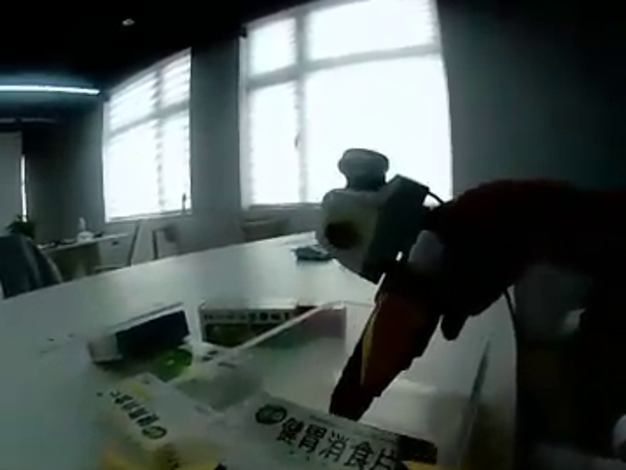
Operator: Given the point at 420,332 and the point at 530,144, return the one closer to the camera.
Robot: It looks like the point at 420,332 is nearer.
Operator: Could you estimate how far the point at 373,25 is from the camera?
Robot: That's 2.50 m.
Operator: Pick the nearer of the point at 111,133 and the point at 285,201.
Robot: That's the point at 285,201.
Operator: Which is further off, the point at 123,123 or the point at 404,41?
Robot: The point at 123,123 is deeper.
